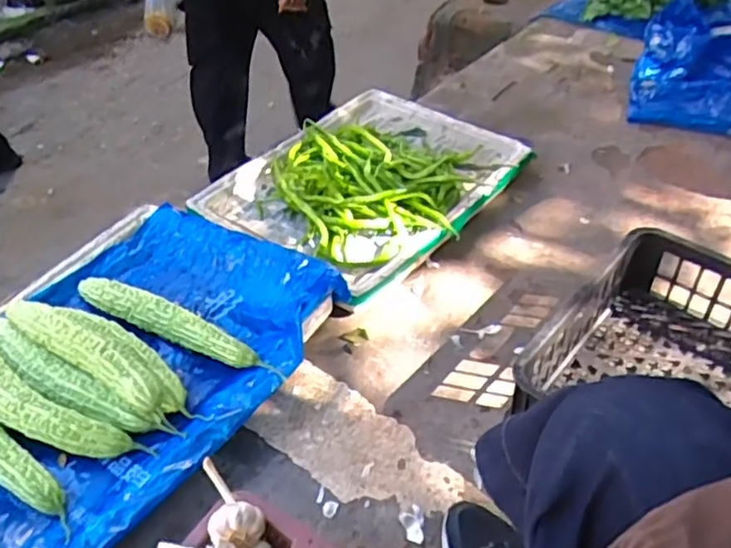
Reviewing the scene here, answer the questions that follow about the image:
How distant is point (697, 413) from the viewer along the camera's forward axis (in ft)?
1.262

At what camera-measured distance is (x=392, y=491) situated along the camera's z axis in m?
0.867

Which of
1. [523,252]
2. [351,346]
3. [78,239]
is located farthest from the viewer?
[78,239]

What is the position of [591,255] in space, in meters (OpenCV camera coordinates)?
(0.422, -0.035, 1.224)

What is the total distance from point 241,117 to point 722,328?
1.864 meters

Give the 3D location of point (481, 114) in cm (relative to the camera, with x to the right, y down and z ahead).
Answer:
(29.5, -40.7, 166.4)

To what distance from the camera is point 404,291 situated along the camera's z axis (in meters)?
1.128

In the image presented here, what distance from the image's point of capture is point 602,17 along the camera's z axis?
2.138m

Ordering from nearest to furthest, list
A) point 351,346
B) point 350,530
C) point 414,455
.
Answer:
1. point 350,530
2. point 414,455
3. point 351,346

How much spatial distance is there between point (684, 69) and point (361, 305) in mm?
1293

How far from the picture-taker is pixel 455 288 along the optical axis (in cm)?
116.3

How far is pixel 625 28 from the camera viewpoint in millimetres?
2074

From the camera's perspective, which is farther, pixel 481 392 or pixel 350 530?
pixel 481 392

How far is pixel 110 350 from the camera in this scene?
0.899 meters

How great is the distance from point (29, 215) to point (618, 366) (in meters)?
2.014

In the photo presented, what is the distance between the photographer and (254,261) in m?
1.076

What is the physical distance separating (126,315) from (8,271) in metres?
1.290

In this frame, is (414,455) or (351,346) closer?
(414,455)

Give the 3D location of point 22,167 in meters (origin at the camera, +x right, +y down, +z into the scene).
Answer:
(-1.330, -0.414, 2.539)

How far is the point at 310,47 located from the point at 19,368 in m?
1.593

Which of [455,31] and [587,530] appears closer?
[587,530]

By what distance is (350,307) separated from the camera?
1074 mm

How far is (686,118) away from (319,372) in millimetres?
1171
